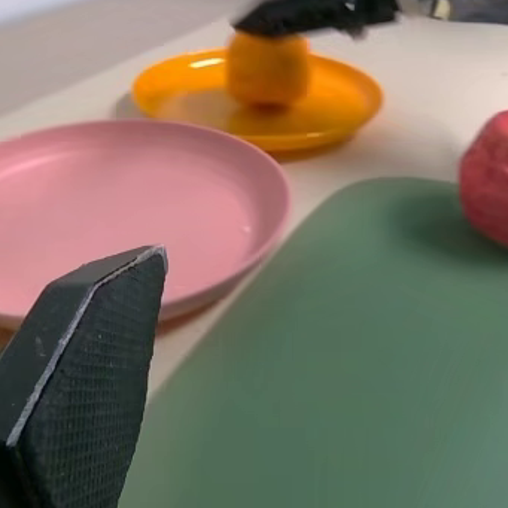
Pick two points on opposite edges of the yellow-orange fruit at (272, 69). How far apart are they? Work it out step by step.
Real size ≈ 6.1 cm
Edge pixels: (227, 69), (309, 69)
Apparent size = 309 − 227 = 82 px
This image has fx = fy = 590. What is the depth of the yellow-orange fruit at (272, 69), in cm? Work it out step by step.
Distance from the camera = focal length × real size ÷ apparent size = 590 × 6.1 ÷ 82 = 43.9 cm
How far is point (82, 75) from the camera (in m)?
0.523
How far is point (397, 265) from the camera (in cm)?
30.6
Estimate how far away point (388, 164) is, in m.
0.406
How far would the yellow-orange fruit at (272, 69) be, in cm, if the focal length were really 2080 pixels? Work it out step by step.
Distance from the camera = focal length × real size ÷ apparent size = 2080 × 6.1 ÷ 82 = 154.7 cm
